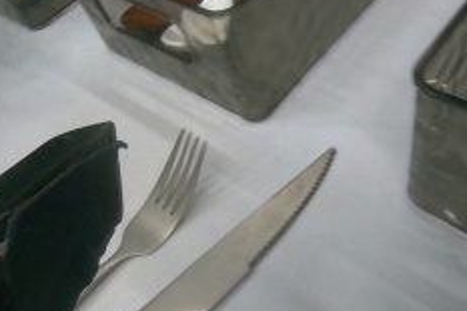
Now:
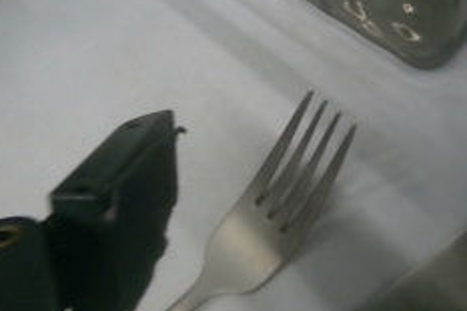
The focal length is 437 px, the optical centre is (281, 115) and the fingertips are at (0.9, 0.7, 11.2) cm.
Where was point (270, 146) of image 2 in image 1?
[161, 169]
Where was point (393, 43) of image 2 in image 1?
[236, 107]
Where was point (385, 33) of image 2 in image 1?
[231, 102]
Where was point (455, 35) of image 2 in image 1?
[268, 100]
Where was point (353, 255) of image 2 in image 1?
[213, 222]
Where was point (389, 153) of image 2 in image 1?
[235, 168]
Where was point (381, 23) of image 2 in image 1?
[227, 96]
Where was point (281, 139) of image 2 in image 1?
[169, 164]
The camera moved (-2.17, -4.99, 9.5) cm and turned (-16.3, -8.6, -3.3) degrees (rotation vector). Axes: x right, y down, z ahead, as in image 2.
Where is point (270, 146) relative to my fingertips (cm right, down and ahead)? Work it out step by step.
In image 1: (161, 169)
Lens distortion: small
Corrected for the turn = (161, 169) rotated by (16.3, 8.6, 3.3) degrees = (230, 39)
Disparity in y = 39 − 146 = -107 px
Pixels from centre = 39 − 115 = -76 px
Depth = (focal length × move down − pixels from centre × move ahead) ÷ disparity = (437 × (-4.99) − (-76) × 9.5) ÷ (-107) = (-2180.63 − (-722)) ÷ (-107) = -1458.63 ÷ (-107) = 13.6 cm
Right of the camera = (x − centre x) × depth ÷ focal length = (270 − 281) × 13.6 ÷ 437 = -0.3 cm
Down from the camera = (y − centre y) × depth ÷ focal length = (146 − 115) × 13.6 ÷ 437 = 1.0 cm
Offset = (right, down, depth) − fingertips = (-0.3, 1.0, 13.6) − (0.9, 0.7, 11.2) = (-1.2, 0.3, 2.4) cm
If I closed now, would that point be between the fingertips? no
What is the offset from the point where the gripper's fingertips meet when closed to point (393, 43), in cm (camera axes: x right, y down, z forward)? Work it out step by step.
In image 1: (236, 107)
Lens distortion: small
Corrected for the turn = (236, 107) rotated by (16.3, 8.6, 3.3) degrees = (306, -22)
Disparity in x = 306 − 393 = -87 px
Pixels from centre = 306 − 281 = 25 px
Depth = (focal length × move right − pixels from centre × move ahead) ÷ disparity = (437 × (-2.17) − 25 × 9.5) ÷ (-87) = (-948.29 − 237.5) ÷ (-87) = -1185.79 ÷ (-87) = 13.6 cm
Right of the camera = (x − centre x) × depth ÷ focal length = (393 − 281) × 13.6 ÷ 437 = 3.5 cm
Down from the camera = (y − centre y) × depth ÷ focal length = (43 − 115) × 13.6 ÷ 437 = -2.2 cm
Offset = (right, down, depth) − fingertips = (3.5, -2.2, 13.6) − (0.9, 0.7, 11.2) = (2.6, -2.9, 2.4) cm
If I closed now, would that point be between the fingertips? no
